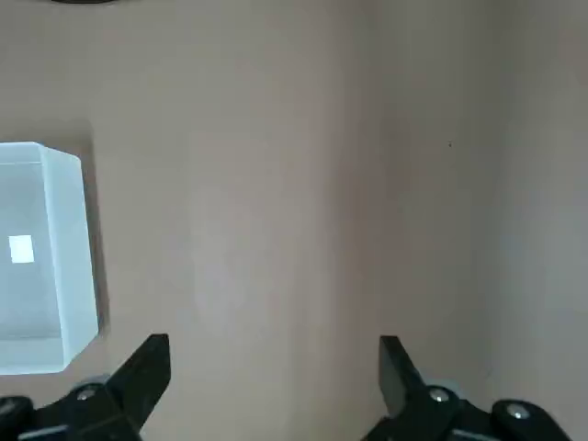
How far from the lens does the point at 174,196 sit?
58.0 centimetres

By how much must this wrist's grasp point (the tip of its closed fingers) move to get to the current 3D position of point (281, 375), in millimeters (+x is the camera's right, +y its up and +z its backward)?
(-16, -207, -454)

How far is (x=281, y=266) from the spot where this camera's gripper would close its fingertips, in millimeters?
437

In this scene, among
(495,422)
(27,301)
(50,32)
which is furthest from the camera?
(27,301)

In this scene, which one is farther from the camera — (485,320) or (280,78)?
(485,320)

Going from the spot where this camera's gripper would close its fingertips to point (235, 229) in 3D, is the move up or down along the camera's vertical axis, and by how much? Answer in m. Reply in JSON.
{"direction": "up", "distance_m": 0.045}

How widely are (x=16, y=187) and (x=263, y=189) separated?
399 millimetres

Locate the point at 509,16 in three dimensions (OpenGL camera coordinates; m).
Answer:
(0.338, 0.331, -0.558)

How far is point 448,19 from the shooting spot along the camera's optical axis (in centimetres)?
55.8

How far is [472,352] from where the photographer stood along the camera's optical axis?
0.61 meters

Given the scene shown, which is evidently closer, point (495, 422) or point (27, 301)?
point (495, 422)

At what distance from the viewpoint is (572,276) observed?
23.49 inches

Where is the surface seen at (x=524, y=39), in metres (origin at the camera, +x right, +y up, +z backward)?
(0.363, 0.297, -0.562)

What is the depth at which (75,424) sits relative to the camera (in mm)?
82

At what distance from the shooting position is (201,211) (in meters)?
0.58

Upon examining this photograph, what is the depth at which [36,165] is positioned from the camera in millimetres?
569

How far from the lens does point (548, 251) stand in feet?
1.94

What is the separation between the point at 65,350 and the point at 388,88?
62.5cm

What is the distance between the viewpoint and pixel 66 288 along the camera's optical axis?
509 millimetres

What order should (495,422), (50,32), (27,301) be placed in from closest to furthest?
1. (495,422)
2. (50,32)
3. (27,301)

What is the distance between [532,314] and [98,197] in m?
0.75

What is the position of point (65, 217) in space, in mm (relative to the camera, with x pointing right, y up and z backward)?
(-338, 12, -520)

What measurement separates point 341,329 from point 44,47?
2.161 feet

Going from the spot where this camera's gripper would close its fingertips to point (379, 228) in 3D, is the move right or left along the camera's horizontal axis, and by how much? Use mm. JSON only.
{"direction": "right", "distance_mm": 147}

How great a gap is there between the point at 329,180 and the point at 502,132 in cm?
29.1

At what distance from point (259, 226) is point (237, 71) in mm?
249
